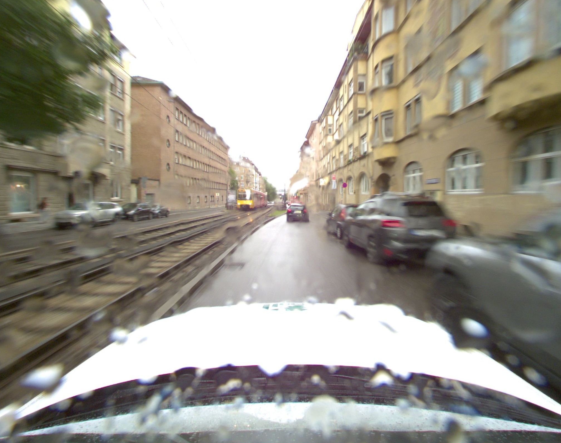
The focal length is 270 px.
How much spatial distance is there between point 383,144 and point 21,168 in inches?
872

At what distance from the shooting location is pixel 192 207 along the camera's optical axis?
4798 centimetres

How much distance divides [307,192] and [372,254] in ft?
237

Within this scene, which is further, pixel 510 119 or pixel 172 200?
pixel 172 200

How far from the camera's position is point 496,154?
8.38 metres

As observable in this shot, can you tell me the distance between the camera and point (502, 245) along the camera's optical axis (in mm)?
2469

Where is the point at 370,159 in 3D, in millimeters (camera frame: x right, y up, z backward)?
(6935, 4689, -20289)

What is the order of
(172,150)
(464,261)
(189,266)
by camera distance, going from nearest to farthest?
(464,261), (189,266), (172,150)

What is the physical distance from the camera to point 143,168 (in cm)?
3491

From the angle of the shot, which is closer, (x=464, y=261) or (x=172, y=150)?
(x=464, y=261)

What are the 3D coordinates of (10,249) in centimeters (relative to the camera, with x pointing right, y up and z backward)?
(-876, -88, -884)

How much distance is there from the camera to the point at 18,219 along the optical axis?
1655cm

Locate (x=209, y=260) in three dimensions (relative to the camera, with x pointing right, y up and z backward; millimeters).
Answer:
(-1871, -1004, -7185)

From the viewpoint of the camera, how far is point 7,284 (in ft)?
17.4

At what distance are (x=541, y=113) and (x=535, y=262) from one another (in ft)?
24.6

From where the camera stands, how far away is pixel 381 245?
6002 mm

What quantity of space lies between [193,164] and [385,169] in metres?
38.4

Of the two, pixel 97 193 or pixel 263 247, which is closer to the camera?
pixel 263 247

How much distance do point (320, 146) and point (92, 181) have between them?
36.6 metres

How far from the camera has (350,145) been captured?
27.3 m

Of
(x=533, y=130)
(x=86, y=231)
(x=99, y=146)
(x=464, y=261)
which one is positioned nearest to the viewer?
(x=464, y=261)

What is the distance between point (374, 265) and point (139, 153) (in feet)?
120

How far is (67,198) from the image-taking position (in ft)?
68.3
